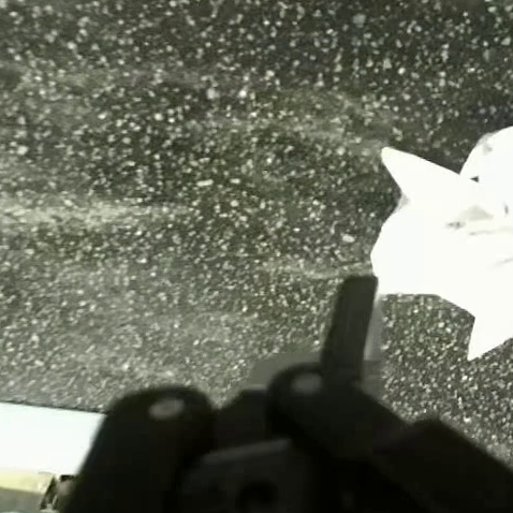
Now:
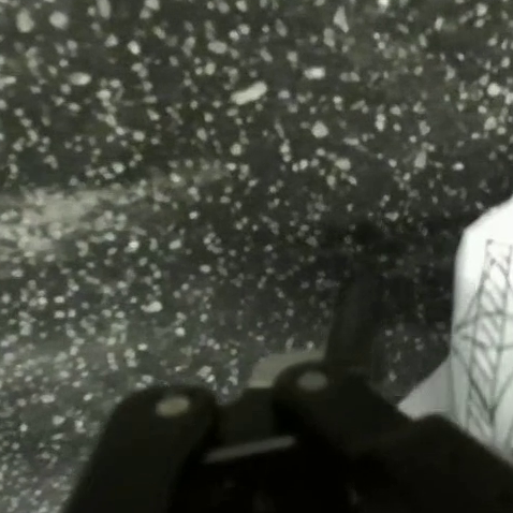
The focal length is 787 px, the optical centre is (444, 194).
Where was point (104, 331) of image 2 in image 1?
[116, 266]
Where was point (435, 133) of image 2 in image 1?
[287, 214]
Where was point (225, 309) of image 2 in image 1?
[177, 268]
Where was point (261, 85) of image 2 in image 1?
[210, 180]
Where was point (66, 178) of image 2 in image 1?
[114, 199]
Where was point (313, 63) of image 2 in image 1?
[235, 177]
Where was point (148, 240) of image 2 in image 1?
[146, 232]
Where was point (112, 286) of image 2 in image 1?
[124, 247]
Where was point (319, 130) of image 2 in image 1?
[234, 202]
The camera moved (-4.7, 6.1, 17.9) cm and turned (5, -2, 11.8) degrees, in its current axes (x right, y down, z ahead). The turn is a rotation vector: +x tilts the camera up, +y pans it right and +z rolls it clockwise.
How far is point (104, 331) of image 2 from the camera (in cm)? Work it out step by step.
Match in image 1: (116, 266)
Lens distortion: small
With the camera's turn undone = (116, 266) rotated by (-5, 2, -11.8) degrees = (171, 397)
Disparity in x = 171 − 104 = 67 px
Pixels from centre = 171 − 444 = -273 px
Depth = (focal length × move right − pixels from centre × move ahead) ÷ disparity = (787 × (-4.7) − (-273) × 17.9) ÷ 67 = (-3698.9 − (-4886.7)) ÷ 67 = 1187.8 ÷ 67 = 17.7 cm
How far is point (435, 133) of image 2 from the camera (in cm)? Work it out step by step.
Match in image 1: (287, 214)
Lens distortion: small
With the camera's turn undone = (287, 214) rotated by (-5, 2, -11.8) degrees = (329, 311)
Disparity in y = 311 − 133 = 178 px
Pixels from centre = 311 − 194 = 117 px
Depth = (focal length × move down − pixels from centre × move ahead) ÷ disparity = (787 × 6.1 − 117 × 17.9) ÷ 178 = (4800.7 − 2094.3) ÷ 178 = 2706.4 ÷ 178 = 15.2 cm
